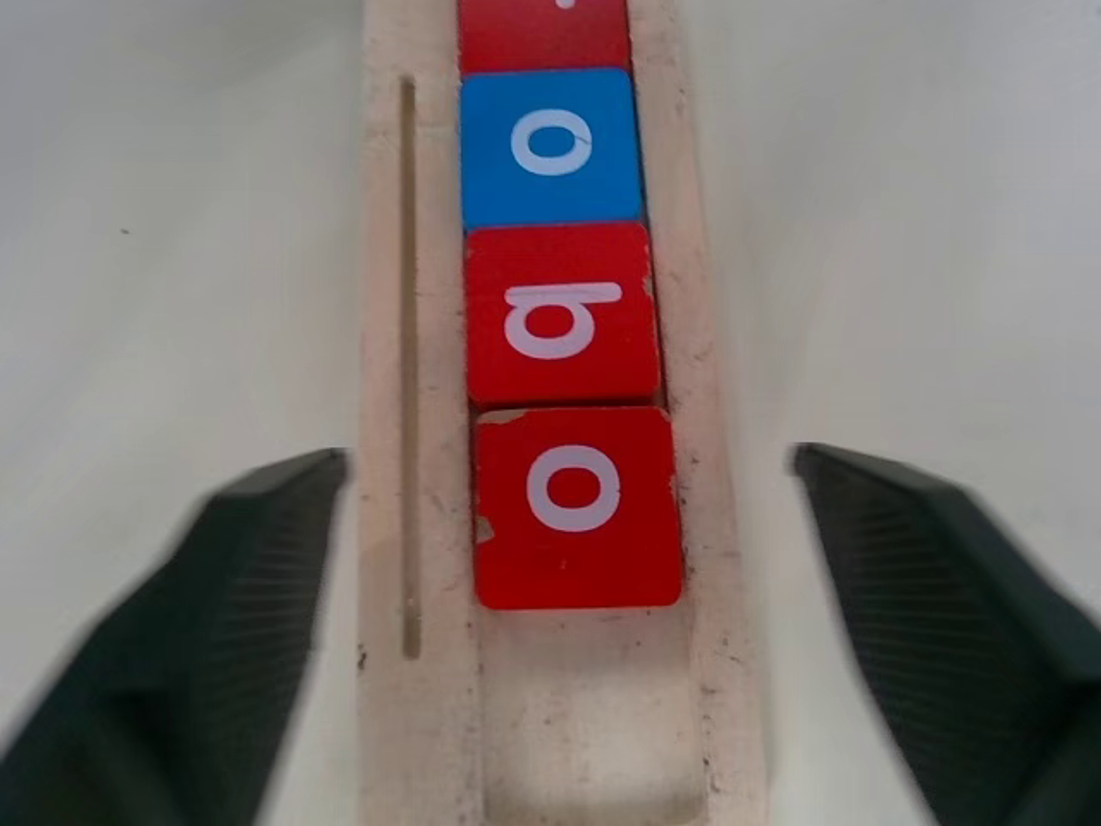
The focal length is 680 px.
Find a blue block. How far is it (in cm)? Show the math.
Position in the image: (547, 138)
Edges: (461, 153), (638, 142)
Apparent span = sqrt((638 - 461)^2 + (153 - 142)^2) = 177 px
True span: about 3.0 cm
Distance = focal length * true span / apparent span = 680 * 3.0 / 177 = 11.5 cm
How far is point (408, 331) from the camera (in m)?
0.111
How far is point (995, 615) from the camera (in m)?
0.063
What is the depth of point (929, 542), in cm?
7.1
